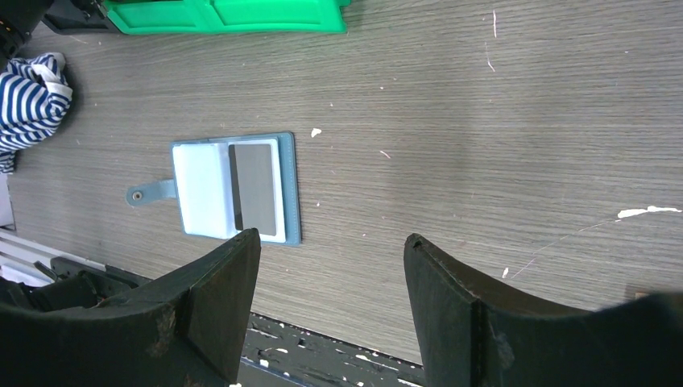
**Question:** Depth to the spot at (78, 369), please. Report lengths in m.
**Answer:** The estimated depth of the spot at (78, 369) from the camera is 0.050 meters.

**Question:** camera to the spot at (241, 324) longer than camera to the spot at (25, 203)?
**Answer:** nope

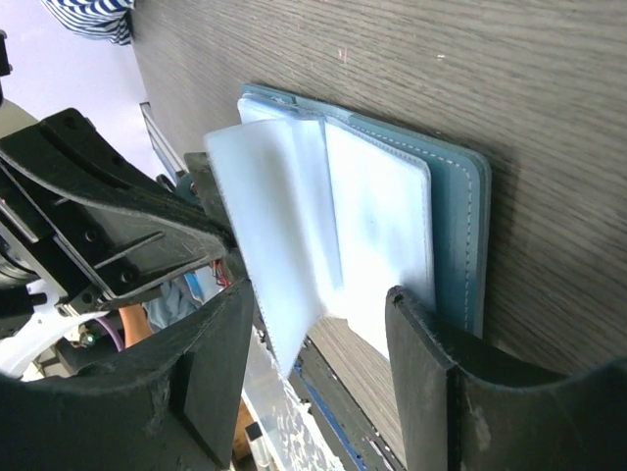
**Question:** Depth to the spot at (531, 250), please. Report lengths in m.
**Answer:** The estimated depth of the spot at (531, 250) from the camera is 0.097 meters.

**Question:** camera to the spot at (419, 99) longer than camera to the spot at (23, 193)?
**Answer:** nope

